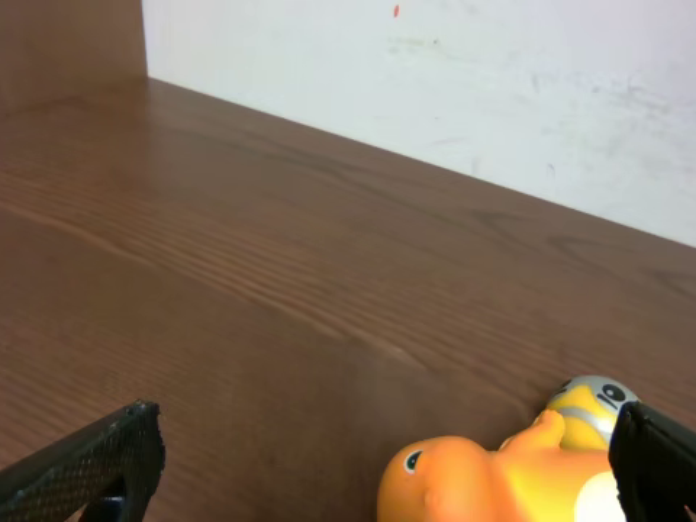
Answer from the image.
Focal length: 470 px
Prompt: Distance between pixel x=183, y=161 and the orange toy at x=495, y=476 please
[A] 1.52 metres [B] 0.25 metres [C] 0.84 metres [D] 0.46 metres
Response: D

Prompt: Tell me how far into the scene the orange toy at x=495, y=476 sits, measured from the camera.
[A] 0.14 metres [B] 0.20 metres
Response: B

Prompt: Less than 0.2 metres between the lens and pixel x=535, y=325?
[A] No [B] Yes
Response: A

